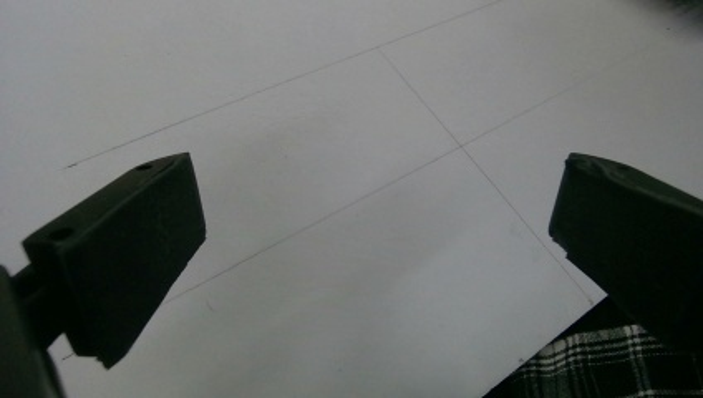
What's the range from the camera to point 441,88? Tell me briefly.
Estimated at 9.2 inches.
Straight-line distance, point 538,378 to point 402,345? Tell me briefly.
2.5 inches or so.
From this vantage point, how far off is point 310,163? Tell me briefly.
It's about 8.0 inches away.
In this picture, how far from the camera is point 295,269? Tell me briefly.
It's roughly 6.9 inches from the lens.
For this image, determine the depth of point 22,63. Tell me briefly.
It's about 8.5 inches away.
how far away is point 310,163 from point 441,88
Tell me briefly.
Close to 4.0 inches.
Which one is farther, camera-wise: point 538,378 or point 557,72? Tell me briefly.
I'd go with point 557,72.
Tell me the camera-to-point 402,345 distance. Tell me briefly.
I'd estimate 6.4 inches.
